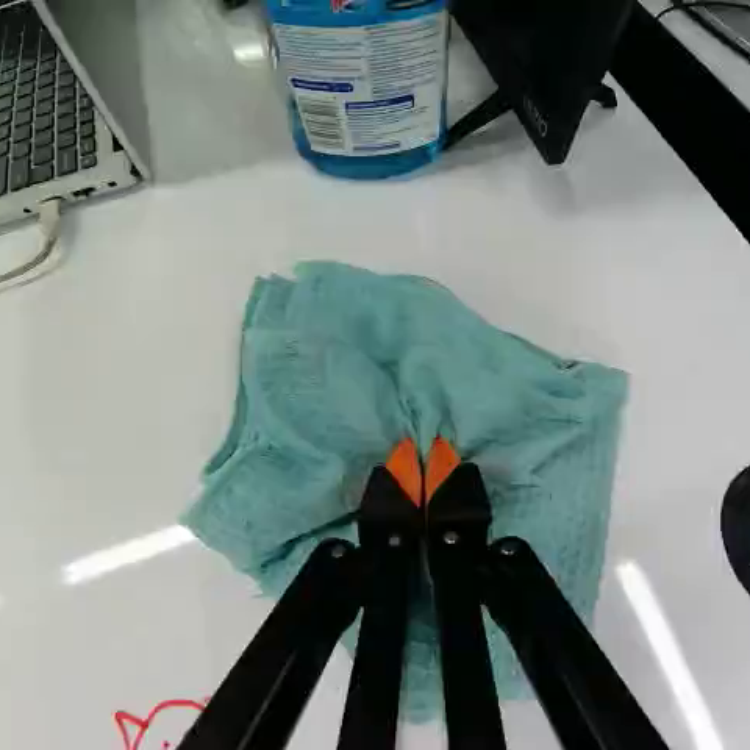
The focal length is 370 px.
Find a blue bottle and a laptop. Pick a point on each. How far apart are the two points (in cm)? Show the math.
Blue bottle: pixel (364, 102), depth ≈ 22.6 cm
Laptop: pixel (44, 117), depth ≈ 28.3 cm
Offset in the image plane ≈ 26.8 cm
Depth offset = 28.3 - 22.6 = 5.7 cm
Straight-line distance = sqrt(offset in the image plane^2 + depth offset^2) = sqrt(26.8^2 + 5.7^2) = 27.4 cm
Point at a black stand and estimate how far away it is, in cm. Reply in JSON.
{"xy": [544, 71], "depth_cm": 20.8}
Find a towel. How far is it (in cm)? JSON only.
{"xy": [536, 407], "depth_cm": 20.3}
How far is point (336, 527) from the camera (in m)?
0.179
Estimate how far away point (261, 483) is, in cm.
18.2
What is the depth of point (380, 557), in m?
0.122
